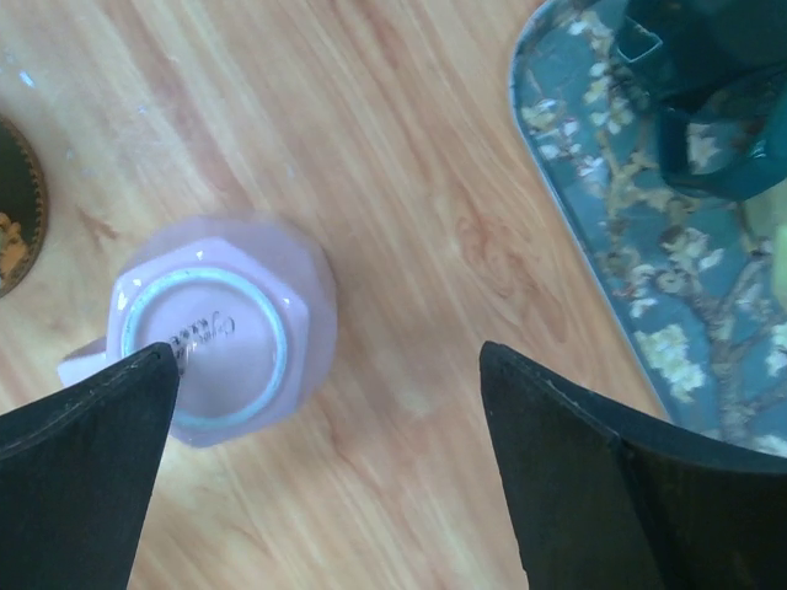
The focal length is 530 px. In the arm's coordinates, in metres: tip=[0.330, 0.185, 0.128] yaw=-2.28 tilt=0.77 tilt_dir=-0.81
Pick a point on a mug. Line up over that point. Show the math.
Mug: at (760, 54)
Going straight down, the gripper lands at: (308, 350)
Error right in the image ≈ 0.146 m
Error up in the image ≈ 0.090 m
Image right, in the arm's axes = (cos(yaw), sin(yaw)) = (cos(-2.28), sin(-2.28)) = (-0.651, -0.759)
Image up, in the arm's axes = (-sin(yaw), cos(yaw)) = (0.759, -0.651)
Move = error right × image right + error up × image up = 0.146 × (-0.651, -0.759) + 0.090 × (0.759, -0.651) = (-0.027, -0.169) m
New position = tip + move = (0.330, 0.185) + (-0.027, -0.169) = (0.303, 0.016) m
Distance to move = √((-0.027)² + (-0.169)²) = 0.171 m
Lined up already (within 0.02 m)? 0.171 ≥ 0.02, so no
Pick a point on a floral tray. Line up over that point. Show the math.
Floral tray: at (750, 371)
Going straight down, the gripper lands at: (308, 350)
Error right in the image ≈ 0.230 m
Error up in the image ≈ -0.039 m
Image right, in the arm's axes = (cos(yaw), sin(yaw)) = (cos(-2.28), sin(-2.28)) = (-0.651, -0.759)
Image up, in the arm's axes = (-sin(yaw), cos(yaw)) = (0.759, -0.651)
Move = error right × image right + error up × image up = 0.230 × (-0.651, -0.759) + (-0.039) × (0.759, -0.651) = (-0.179, -0.149) m
New position = tip + move = (0.330, 0.185) + (-0.179, -0.149) = (0.151, 0.036) m
Distance to move = √((-0.179)² + (-0.149)²) = 0.233 m
Lined up already (within 0.02 m)? 0.233 ≥ 0.02, so no
